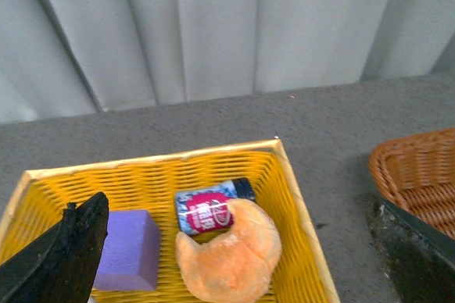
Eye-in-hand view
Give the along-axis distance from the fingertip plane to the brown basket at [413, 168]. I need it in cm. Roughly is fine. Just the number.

20

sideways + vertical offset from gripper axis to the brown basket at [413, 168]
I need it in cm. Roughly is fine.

right 21 / down 12

